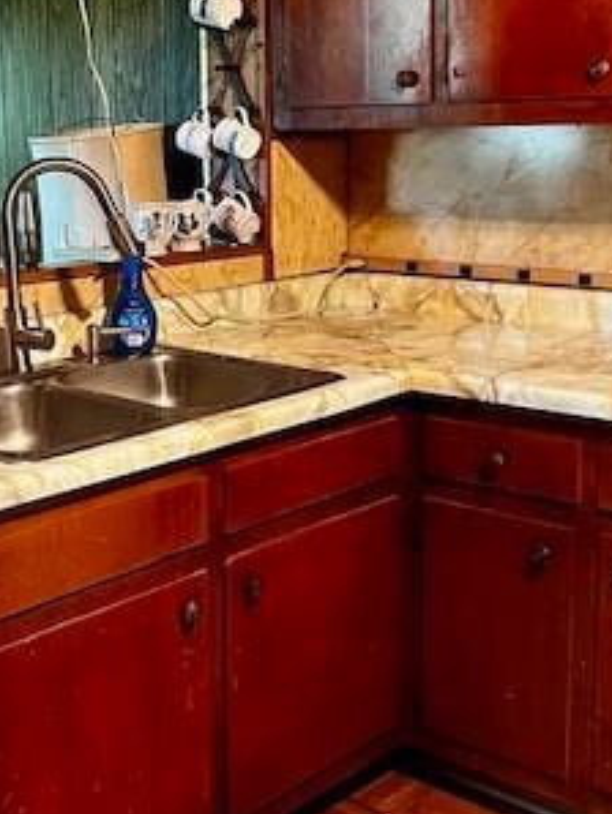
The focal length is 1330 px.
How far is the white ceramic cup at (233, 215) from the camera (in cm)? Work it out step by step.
Edge pixels: (239, 191), (240, 246)
True size ≈ 12.7 cm
Size in the image = √((240 − 239)² + (246 − 191)²) = 55 px
Depth = focal length × true size / size in the image = 1330 × 12.7 / 55 = 307.1 cm
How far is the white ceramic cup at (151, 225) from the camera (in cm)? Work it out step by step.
Edge pixels: (154, 202), (153, 258)
True size ≈ 12.6 cm
Size in the image = √((154 − 153)² + (258 − 202)²) = 56 px
Depth = focal length × true size / size in the image = 1330 × 12.6 / 56 = 299.2 cm
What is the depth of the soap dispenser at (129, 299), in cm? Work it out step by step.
Edge pixels: (132, 253), (132, 357)
True size ≈ 20.8 cm
Size in the image = 357 − 253 = 104 px
Depth = focal length × true size / size in the image = 1330 × 20.8 / 104 = 266.0 cm
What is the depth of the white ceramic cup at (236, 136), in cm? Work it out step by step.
Edge pixels: (239, 107), (239, 163)
True size ≈ 12.7 cm
Size in the image = 163 − 107 = 56 px
Depth = focal length × true size / size in the image = 1330 × 12.7 / 56 = 301.6 cm
